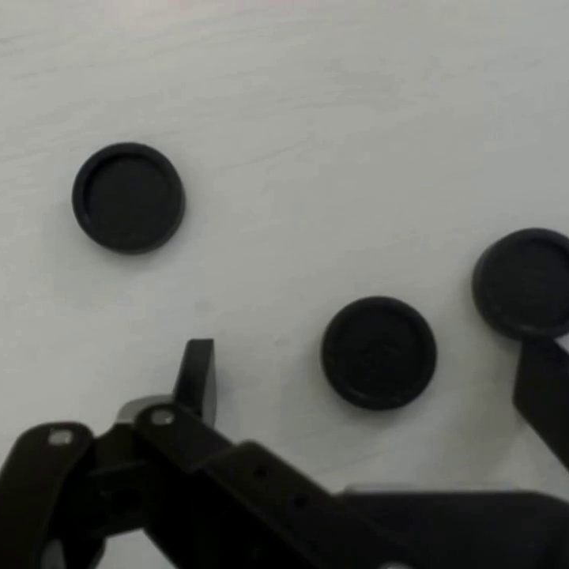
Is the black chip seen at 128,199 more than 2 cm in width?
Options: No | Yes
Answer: Yes
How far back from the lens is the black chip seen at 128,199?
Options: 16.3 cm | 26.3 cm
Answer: 16.3 cm
